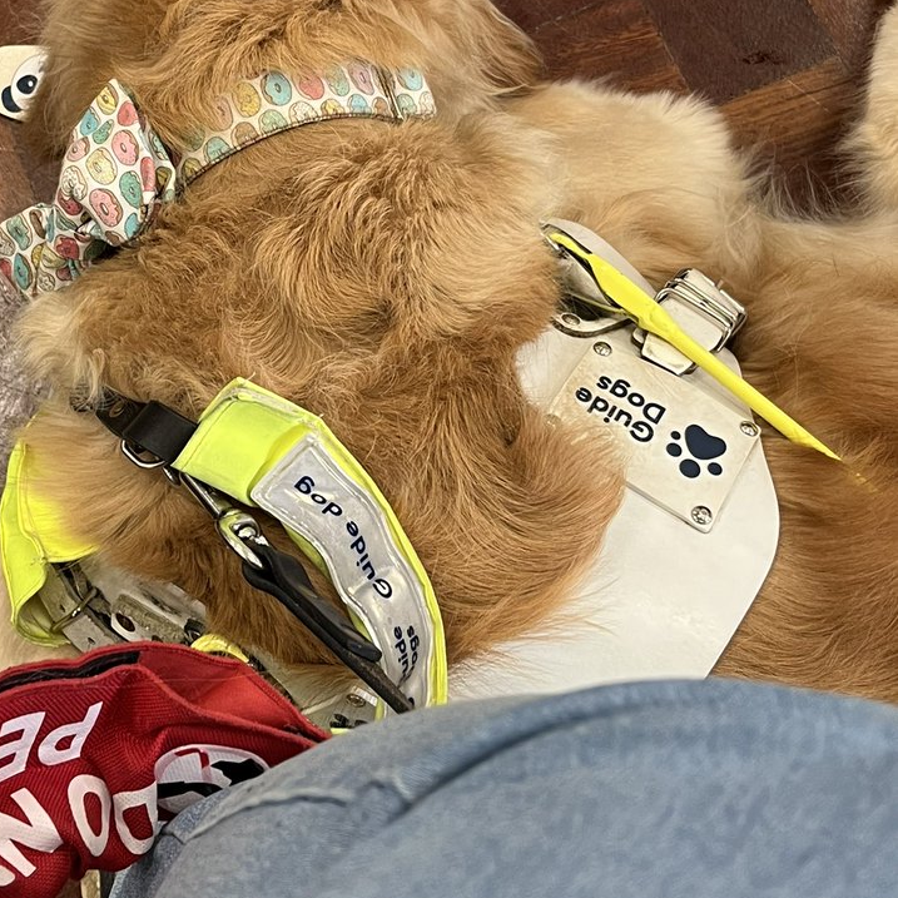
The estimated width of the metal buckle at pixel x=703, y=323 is 42 mm.
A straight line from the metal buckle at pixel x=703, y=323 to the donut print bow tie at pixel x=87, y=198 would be 309 mm long.
